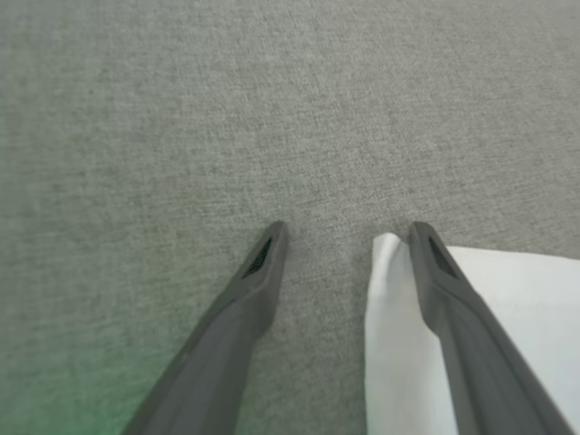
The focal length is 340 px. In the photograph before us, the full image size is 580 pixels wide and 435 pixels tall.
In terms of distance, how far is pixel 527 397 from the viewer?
5.3cm

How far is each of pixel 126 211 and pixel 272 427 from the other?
0.07m

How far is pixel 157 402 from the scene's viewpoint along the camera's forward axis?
0.06m

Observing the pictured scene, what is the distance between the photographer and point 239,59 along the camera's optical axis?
12.1 centimetres

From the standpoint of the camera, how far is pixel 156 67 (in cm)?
11.7

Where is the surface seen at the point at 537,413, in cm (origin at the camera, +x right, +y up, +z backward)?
(4.0, -3.2, -5.0)

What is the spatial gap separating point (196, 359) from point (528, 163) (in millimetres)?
135

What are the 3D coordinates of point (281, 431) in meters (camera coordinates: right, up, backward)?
(-0.002, -0.059, -0.096)

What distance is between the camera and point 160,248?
0.336 feet

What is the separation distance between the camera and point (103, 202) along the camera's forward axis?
4.06 inches

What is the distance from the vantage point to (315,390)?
0.319 feet

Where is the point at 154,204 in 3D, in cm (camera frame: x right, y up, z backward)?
(-3.9, 0.4, -10.4)

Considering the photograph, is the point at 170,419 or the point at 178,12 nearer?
the point at 170,419

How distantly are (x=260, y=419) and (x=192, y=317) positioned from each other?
0.03 metres

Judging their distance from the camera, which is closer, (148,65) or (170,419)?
(170,419)

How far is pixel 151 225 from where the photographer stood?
4.08 inches

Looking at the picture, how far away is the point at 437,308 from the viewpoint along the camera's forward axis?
0.252 feet

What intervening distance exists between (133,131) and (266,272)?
0.06m
